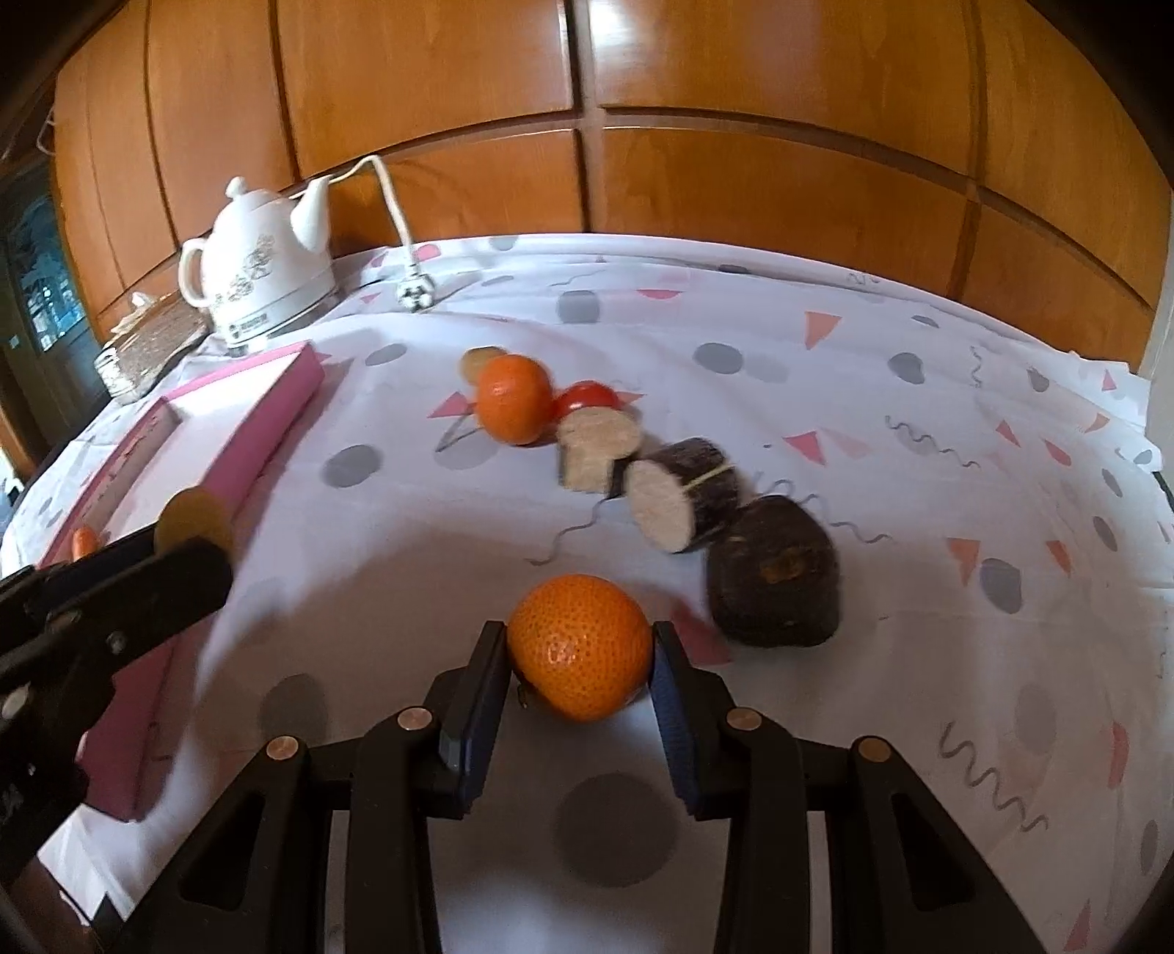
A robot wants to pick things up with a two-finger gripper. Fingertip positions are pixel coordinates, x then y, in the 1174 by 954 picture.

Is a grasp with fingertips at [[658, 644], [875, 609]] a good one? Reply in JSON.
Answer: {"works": true}

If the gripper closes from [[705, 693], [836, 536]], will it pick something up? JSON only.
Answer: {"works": true}

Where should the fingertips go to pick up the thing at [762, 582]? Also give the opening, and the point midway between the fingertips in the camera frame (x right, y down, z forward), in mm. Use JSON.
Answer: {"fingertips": [[690, 653], [841, 559]], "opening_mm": 69, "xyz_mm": [64, 29, 132]}

